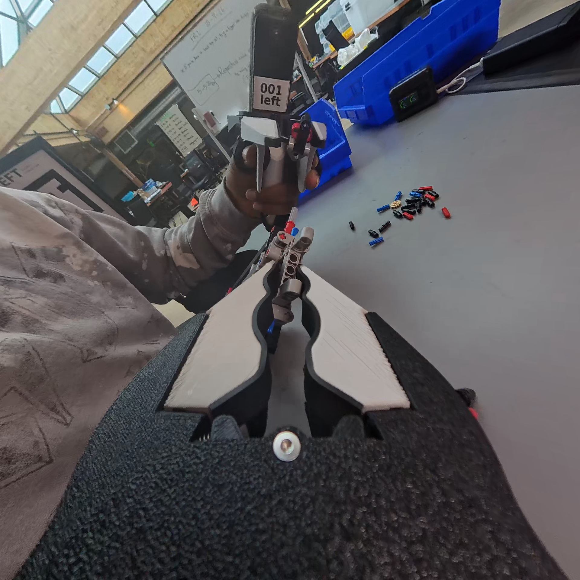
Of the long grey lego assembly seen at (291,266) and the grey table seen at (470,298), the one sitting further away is the grey table.
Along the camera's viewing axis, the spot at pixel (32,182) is 66.0 cm out.
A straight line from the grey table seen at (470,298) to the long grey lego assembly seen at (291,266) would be 14.4 cm long.
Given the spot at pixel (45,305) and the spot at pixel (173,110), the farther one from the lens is the spot at pixel (173,110).
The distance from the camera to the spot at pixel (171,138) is 211.0 cm.
